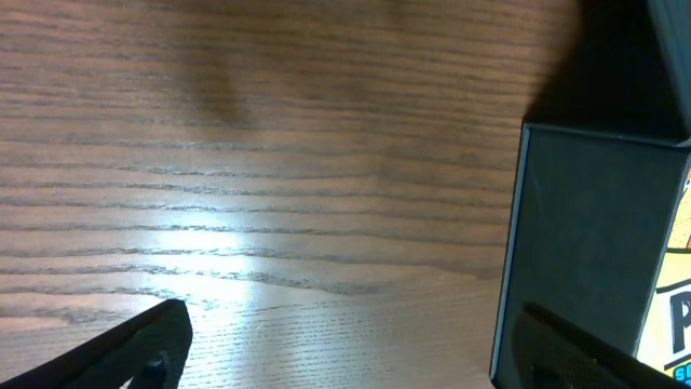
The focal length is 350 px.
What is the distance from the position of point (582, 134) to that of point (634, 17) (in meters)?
0.090

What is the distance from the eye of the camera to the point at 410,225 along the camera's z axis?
19.6 centimetres

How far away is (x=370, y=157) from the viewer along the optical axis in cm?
17.9

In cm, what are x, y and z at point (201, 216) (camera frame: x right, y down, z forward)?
(-7.1, 1.0, 16.8)

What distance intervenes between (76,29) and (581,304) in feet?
0.825

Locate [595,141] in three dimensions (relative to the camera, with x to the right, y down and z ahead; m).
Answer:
(0.109, -0.024, 0.153)

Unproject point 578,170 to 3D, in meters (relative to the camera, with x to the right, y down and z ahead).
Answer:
(0.108, -0.012, 0.163)

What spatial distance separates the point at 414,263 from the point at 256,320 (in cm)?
9.4

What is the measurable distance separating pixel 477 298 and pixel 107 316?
0.209 metres

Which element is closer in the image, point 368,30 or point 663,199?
point 663,199

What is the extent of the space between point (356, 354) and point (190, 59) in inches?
7.24

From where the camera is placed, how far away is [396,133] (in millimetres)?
178

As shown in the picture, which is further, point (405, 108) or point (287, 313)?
point (287, 313)

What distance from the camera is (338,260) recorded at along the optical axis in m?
0.192

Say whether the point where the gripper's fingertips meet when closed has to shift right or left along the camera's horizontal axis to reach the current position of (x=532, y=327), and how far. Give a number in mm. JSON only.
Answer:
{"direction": "right", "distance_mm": 46}

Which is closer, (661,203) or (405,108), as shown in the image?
(661,203)

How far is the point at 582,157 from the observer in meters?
0.161

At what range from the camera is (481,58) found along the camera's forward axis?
17.7 centimetres

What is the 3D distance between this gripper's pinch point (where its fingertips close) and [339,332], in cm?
12.1

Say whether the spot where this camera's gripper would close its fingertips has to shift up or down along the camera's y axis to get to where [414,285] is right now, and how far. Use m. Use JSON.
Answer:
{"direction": "down", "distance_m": 0.020}

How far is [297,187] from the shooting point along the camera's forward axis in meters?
0.175

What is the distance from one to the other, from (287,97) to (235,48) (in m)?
0.030

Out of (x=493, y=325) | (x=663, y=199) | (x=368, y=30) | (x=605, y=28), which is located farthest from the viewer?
(x=493, y=325)

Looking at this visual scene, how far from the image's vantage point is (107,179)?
0.154 meters

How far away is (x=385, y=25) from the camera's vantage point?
0.161 metres

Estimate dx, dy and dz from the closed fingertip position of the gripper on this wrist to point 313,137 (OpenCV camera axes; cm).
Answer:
(-1.6, -6.1, 7.4)

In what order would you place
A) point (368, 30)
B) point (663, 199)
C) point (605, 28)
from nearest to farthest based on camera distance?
point (663, 199) → point (368, 30) → point (605, 28)
